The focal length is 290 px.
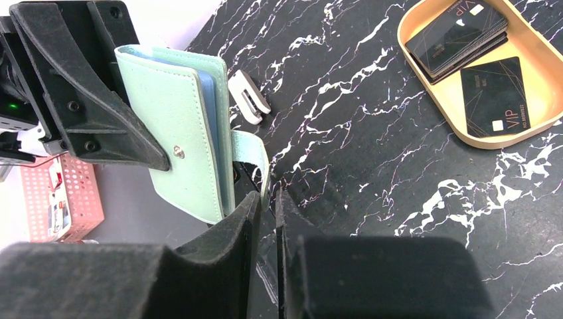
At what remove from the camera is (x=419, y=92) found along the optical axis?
1.178ft

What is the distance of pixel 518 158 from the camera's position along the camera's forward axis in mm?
293

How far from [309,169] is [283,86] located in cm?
15.2

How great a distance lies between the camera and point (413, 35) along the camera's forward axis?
1.172ft

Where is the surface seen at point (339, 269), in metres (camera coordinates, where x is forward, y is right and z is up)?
(0.031, 0.006, -0.012)

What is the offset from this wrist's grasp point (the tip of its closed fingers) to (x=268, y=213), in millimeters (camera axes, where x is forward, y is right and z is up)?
(303, -13, -63)

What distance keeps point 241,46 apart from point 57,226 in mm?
646

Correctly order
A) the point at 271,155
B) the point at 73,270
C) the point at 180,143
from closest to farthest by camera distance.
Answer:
the point at 73,270
the point at 180,143
the point at 271,155

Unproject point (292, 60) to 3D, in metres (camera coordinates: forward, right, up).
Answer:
(0.479, 0.017, 0.169)

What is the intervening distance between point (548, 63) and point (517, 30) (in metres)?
0.048

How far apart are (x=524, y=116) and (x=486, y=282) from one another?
13.82 inches

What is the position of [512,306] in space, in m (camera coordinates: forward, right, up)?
(0.275, 0.223, -0.138)

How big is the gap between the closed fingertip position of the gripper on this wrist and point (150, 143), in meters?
0.085

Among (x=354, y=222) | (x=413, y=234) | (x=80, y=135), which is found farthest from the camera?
(x=354, y=222)

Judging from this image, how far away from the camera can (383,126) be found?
0.376m

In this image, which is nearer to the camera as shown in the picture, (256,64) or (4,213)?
(256,64)

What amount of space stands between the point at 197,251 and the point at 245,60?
51.8cm

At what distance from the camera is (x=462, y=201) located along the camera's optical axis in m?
0.313

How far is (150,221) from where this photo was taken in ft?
2.018

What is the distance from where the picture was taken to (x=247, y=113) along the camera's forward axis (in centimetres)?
47.6

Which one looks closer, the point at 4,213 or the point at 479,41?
the point at 479,41

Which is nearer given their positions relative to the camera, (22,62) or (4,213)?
(22,62)

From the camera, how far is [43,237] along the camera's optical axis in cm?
75.0

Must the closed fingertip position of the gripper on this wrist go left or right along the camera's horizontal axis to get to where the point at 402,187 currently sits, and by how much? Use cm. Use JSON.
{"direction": "right", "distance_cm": 15.5}

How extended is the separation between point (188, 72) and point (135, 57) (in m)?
0.044

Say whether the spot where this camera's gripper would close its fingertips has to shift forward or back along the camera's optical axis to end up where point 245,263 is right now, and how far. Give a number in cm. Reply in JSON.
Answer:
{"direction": "back", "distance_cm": 5.7}

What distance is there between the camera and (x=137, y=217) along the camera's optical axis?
25.35 inches
